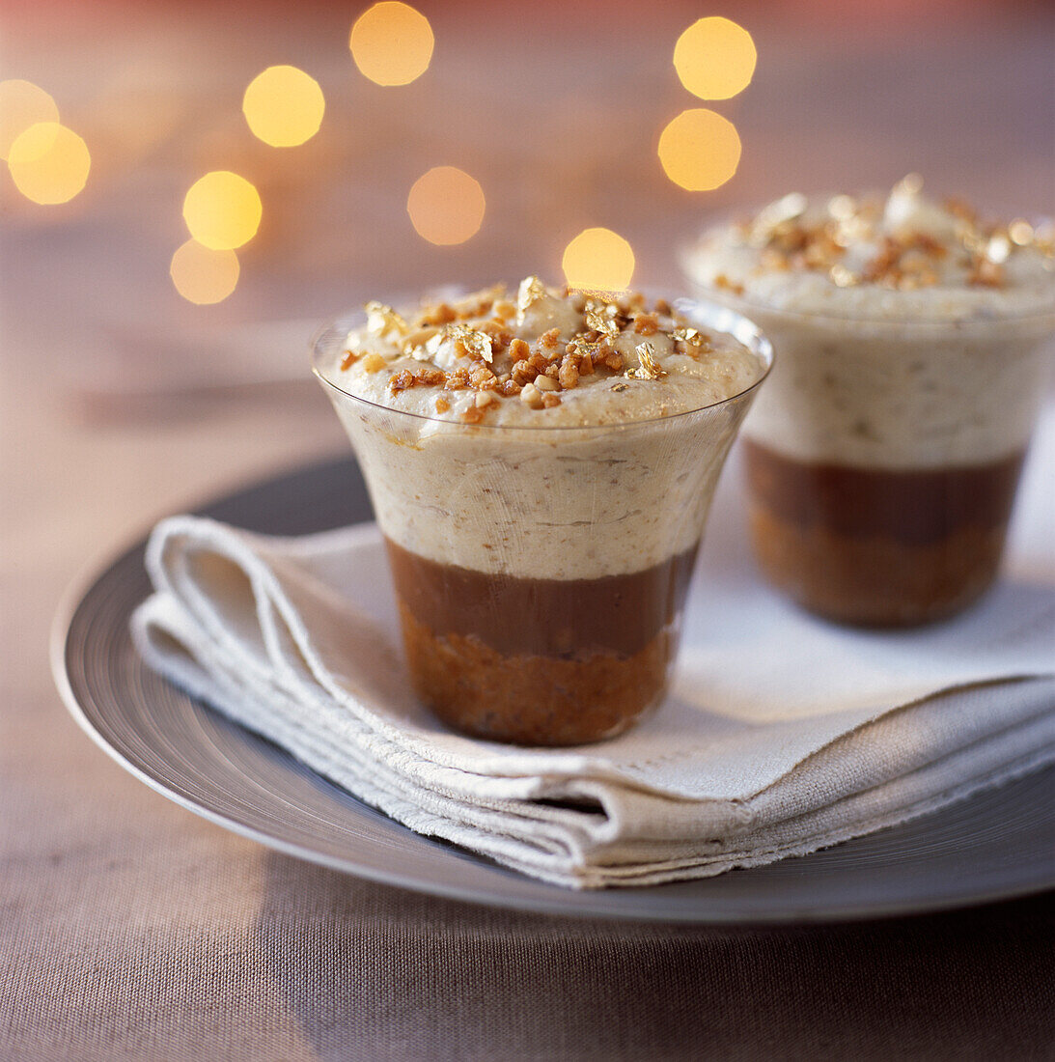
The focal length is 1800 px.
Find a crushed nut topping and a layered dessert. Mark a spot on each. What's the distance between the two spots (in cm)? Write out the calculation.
Crushed nut topping: at (518, 352), depth ≈ 27.2 cm
Layered dessert: at (541, 490), depth ≈ 26.7 cm
Gap in the image plane ≈ 2.1 cm
Depth gap = 27.2 - 26.7 = 0.5 cm
Distance = sqrt(gap in the image plane^2 + depth gap^2) = sqrt(2.1^2 + 0.5^2) = 2.2 cm
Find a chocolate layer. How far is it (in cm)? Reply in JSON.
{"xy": [542, 605], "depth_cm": 28.0}
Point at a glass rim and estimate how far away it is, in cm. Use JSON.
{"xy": [684, 303], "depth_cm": 31.1}
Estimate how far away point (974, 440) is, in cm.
32.1
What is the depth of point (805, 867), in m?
0.26
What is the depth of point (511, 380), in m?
0.27
